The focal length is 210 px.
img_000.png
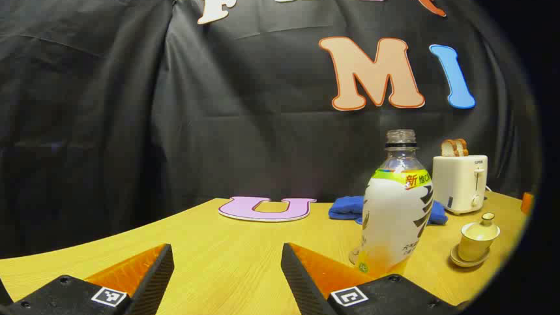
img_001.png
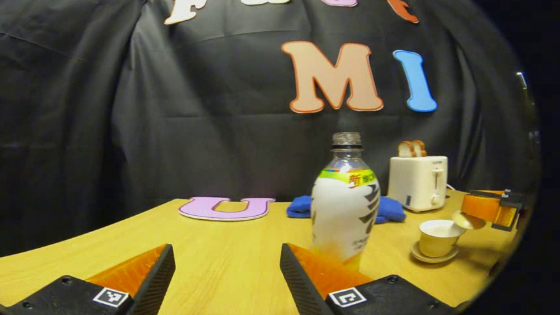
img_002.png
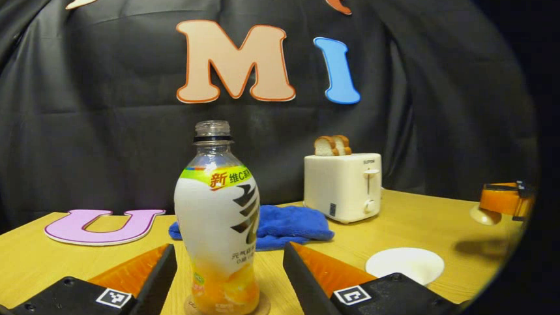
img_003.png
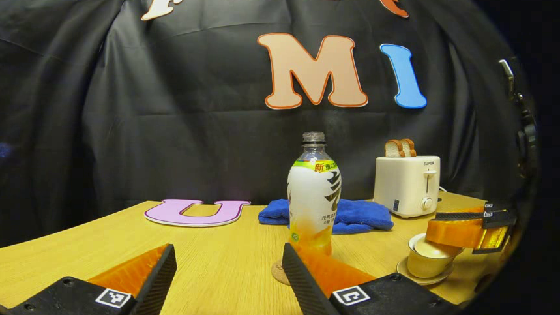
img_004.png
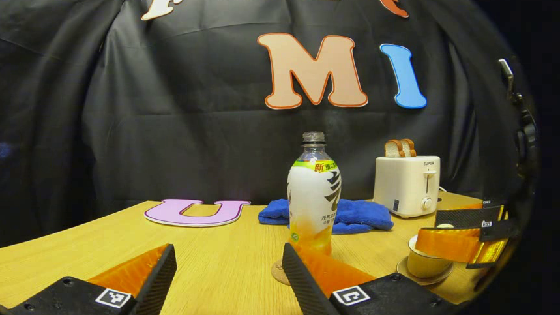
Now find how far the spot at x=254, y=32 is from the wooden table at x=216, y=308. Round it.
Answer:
Just about 37 in.
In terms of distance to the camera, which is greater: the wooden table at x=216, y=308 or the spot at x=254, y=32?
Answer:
The spot at x=254, y=32.
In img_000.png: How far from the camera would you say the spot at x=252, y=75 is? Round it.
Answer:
That's 32 in.
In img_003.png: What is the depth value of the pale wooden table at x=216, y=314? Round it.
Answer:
That's 6 in.
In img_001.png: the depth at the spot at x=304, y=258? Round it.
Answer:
5 in from the camera.
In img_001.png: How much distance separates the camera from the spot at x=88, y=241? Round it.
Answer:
Depth: 10 in.
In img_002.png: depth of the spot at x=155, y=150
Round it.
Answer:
Roughly 22 in.
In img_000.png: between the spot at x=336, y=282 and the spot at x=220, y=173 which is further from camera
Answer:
That would be the spot at x=220, y=173.
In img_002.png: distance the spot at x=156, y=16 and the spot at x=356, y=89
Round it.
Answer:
Close to 34 in.
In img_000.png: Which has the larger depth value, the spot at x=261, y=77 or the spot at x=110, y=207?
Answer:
The more distant is the spot at x=261, y=77.
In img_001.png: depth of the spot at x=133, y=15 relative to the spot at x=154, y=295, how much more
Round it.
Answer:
26 in, approximately.
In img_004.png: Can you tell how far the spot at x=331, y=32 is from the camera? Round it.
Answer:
I'd estimate 28 in.
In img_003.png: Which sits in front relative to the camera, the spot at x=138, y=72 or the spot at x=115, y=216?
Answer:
I'd say the spot at x=115, y=216.
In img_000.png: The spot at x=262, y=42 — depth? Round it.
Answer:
It's about 31 in away.
